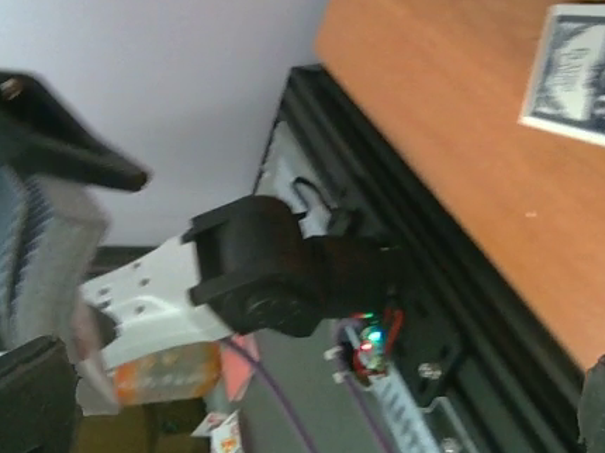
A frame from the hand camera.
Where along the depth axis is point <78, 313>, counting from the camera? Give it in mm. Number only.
147
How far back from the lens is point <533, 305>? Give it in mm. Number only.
305
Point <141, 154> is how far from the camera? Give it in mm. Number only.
657
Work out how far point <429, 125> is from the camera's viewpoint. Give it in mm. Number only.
393
